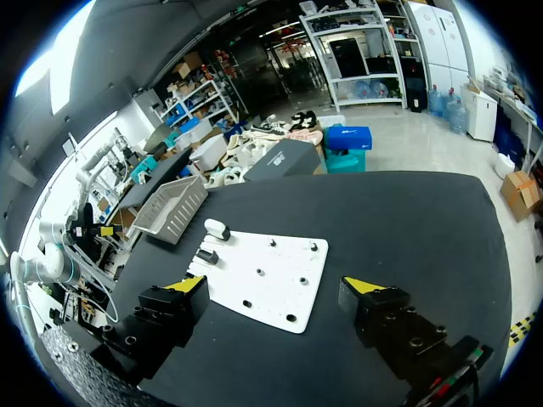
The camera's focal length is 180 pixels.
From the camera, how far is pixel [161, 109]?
3.901 metres.
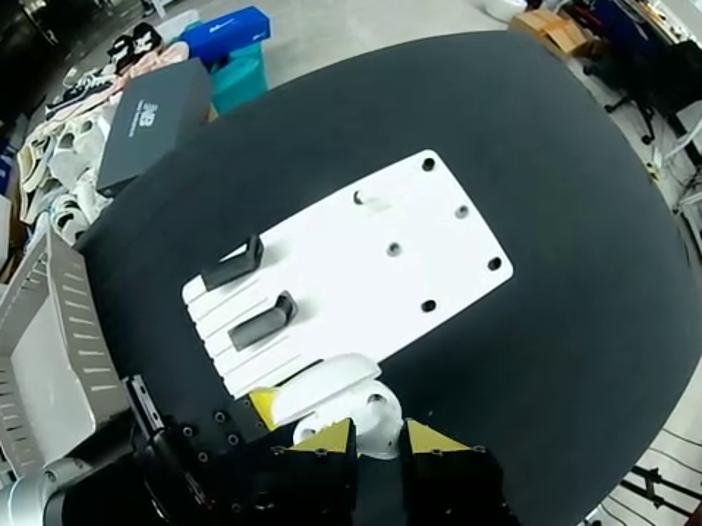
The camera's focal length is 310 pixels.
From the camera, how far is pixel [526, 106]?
0.342 metres.
